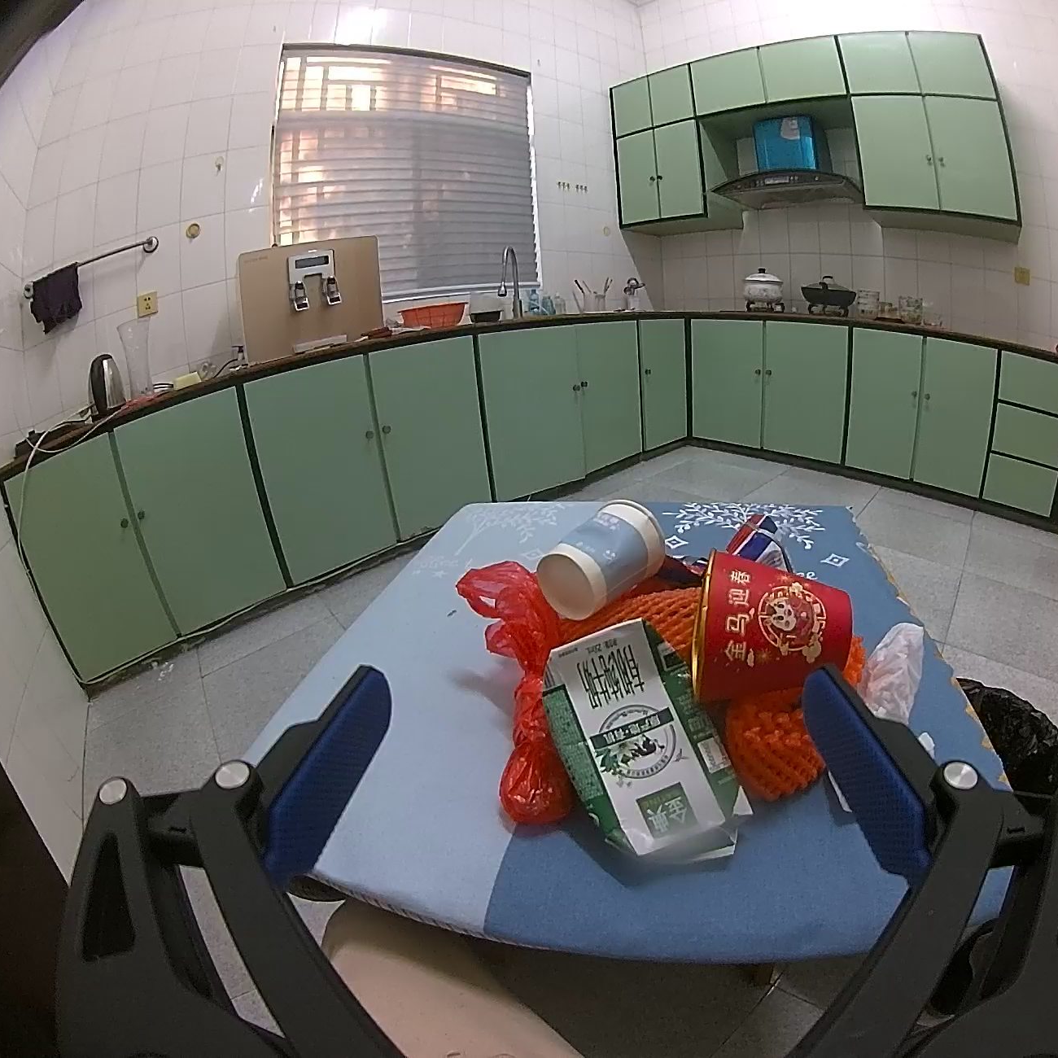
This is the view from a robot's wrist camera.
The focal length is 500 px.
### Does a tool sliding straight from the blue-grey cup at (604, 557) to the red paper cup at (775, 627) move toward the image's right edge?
yes

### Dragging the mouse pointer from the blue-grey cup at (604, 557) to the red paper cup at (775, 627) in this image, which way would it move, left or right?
right

